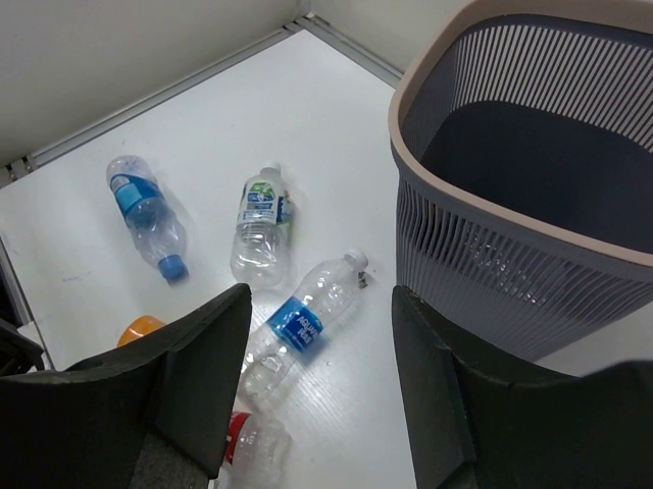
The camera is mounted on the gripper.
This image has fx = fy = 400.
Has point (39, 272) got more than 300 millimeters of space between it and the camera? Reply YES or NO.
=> YES.
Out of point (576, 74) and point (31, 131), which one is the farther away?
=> Point (31, 131) is farther.
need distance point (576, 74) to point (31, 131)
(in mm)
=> 885 millimeters
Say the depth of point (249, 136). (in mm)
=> 716 millimeters, roughly.
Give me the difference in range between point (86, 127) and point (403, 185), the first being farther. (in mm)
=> by 485 millimeters
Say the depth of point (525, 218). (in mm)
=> About 234 millimeters.
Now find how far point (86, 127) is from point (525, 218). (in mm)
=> It's about 856 millimeters.
